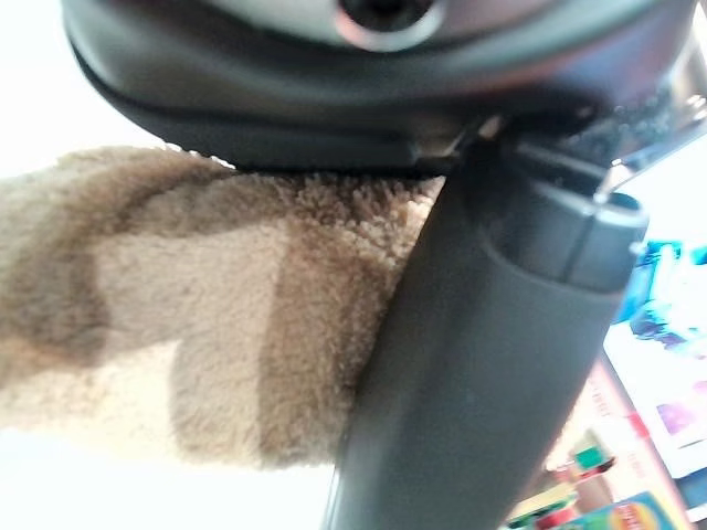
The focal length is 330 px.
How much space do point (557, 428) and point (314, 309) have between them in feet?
0.17

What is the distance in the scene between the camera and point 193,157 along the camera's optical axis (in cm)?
8.0

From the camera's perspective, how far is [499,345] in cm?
5.8

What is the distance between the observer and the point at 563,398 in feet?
0.20

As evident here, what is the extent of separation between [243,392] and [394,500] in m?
0.04

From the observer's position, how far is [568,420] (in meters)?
0.06

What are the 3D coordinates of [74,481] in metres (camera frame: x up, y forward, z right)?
(-0.057, 0.094, -0.084)

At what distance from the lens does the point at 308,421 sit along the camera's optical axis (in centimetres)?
7.8

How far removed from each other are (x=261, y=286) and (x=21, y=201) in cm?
5.3

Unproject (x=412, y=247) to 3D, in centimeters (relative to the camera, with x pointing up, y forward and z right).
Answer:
(0.7, 7.0, 0.9)

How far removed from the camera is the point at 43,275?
0.229 feet

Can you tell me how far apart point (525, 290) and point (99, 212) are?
8.7 cm

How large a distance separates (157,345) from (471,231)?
0.08 meters

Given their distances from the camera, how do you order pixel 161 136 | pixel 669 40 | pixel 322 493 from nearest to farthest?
pixel 669 40 → pixel 161 136 → pixel 322 493

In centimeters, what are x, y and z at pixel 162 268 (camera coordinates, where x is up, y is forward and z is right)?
(0.3, 7.5, -4.6)

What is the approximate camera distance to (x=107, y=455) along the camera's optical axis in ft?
0.28

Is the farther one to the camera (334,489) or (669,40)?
(334,489)

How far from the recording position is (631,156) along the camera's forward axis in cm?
5.5

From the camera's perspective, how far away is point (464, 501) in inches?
2.75

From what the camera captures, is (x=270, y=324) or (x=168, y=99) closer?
(x=168, y=99)

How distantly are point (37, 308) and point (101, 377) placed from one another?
2.0 cm

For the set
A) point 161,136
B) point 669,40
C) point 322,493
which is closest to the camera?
point 669,40
